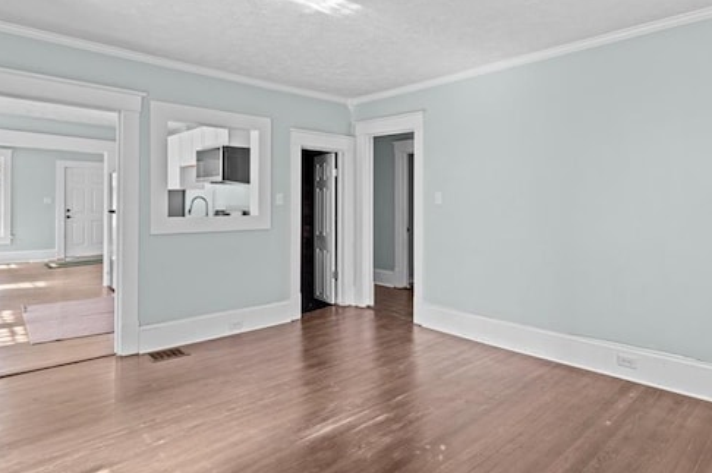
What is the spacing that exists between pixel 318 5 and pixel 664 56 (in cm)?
249

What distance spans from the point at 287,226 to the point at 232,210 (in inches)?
53.3

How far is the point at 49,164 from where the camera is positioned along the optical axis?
10893 mm

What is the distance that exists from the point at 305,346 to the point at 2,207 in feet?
29.7

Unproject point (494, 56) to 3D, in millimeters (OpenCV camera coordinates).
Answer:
(1227, -1588, 4281)

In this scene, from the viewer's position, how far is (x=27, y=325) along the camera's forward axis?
17.7ft

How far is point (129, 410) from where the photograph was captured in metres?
3.21

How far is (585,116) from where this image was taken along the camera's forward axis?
391 cm

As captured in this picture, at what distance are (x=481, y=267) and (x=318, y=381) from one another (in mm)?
2017

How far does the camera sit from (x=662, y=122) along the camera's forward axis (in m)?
3.45

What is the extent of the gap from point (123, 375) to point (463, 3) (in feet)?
12.0

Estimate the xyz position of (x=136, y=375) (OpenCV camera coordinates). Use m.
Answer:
(-1.69, 1.08, 3.87)

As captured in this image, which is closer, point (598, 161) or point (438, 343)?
point (598, 161)

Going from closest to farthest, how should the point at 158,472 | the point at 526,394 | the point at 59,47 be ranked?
1. the point at 158,472
2. the point at 526,394
3. the point at 59,47

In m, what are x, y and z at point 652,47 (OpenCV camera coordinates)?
(2.18, -1.39, 3.50)

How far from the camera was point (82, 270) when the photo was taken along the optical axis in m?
9.55

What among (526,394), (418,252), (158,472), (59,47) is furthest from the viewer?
(418,252)

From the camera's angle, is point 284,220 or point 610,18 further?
point 284,220

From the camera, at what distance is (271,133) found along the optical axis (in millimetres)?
5402

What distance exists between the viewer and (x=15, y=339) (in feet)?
16.1

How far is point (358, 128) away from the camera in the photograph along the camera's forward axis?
6146 mm

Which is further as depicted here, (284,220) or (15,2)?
(284,220)

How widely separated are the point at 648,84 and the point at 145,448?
4100mm
